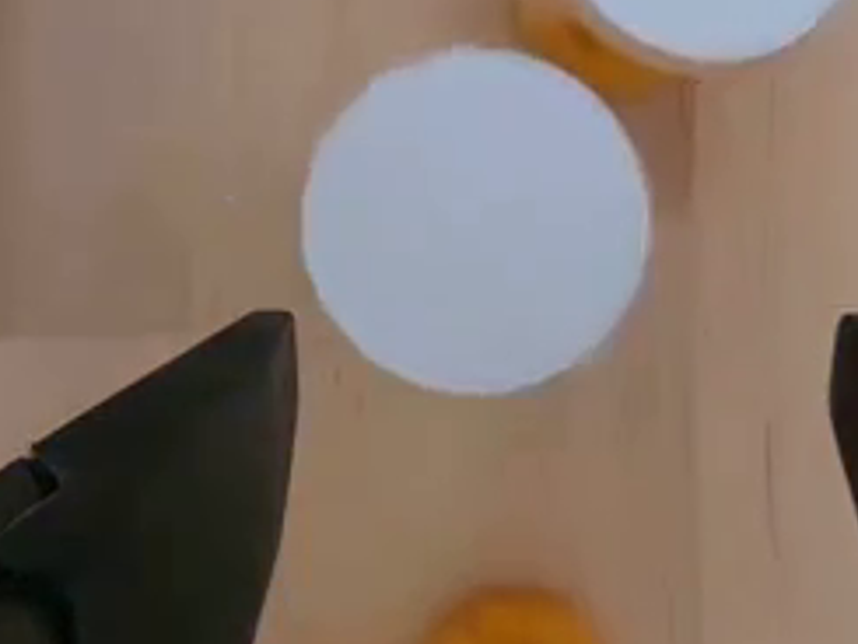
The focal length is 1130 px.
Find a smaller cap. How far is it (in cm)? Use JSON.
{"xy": [474, 204], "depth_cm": 14.6}
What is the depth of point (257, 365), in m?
0.090
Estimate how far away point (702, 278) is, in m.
0.215
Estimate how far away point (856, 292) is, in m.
0.218
